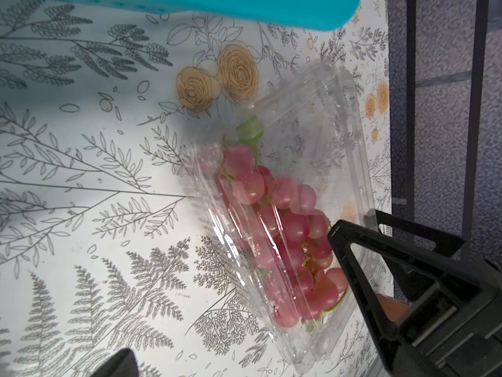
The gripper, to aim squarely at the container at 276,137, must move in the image up.
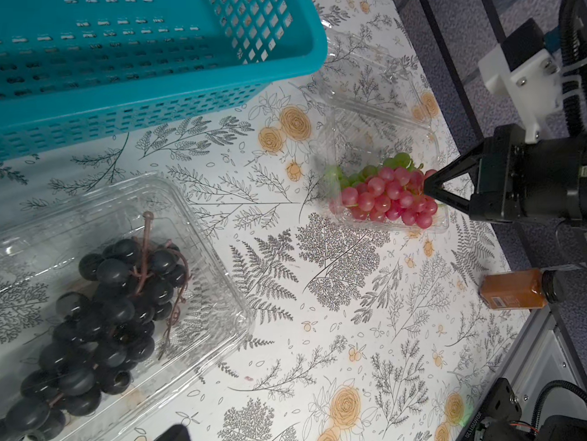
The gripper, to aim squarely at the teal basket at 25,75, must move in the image up.
